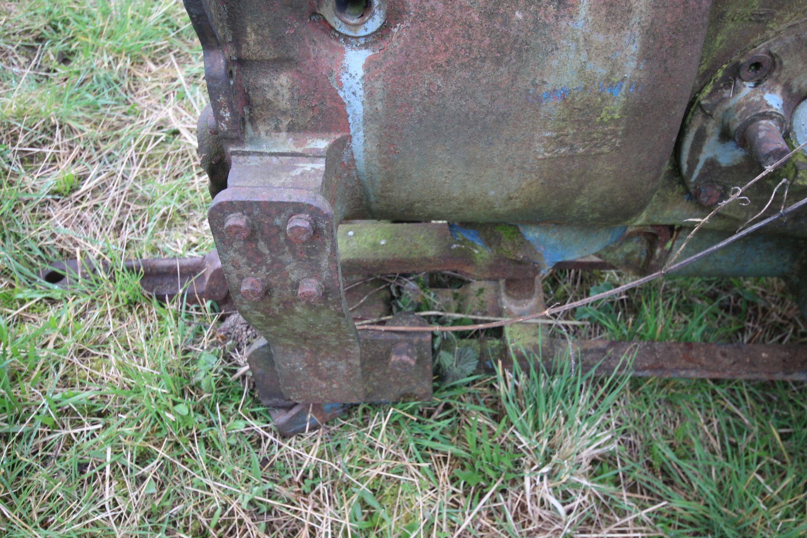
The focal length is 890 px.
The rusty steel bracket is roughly eleven centimetres across.
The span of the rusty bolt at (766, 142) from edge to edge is three centimetres.
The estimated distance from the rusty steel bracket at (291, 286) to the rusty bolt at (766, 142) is forty-eight centimetres.
